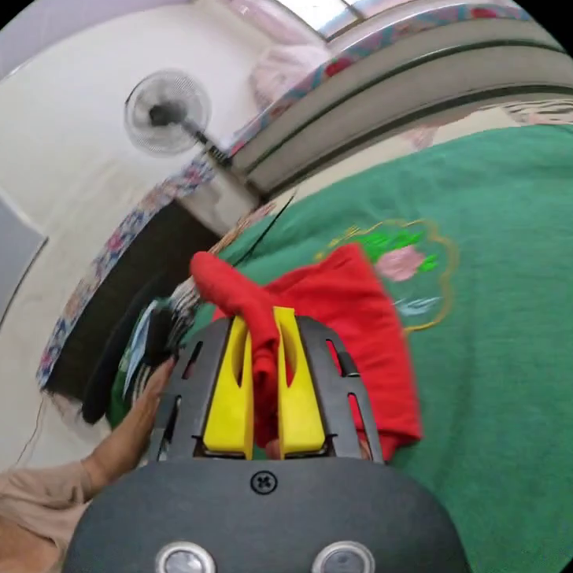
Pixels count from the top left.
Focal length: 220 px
(1) What's the z-distance of point (437, 303) from the camera, in mm?
Solution: 199mm
(2) Could you tell me how far apart point (437, 303) and point (232, 184) really are, in mm?
Solution: 1670mm
(3) Tell me the distance from the viewpoint to point (183, 327). Report lengths in mm.
Solution: 688mm
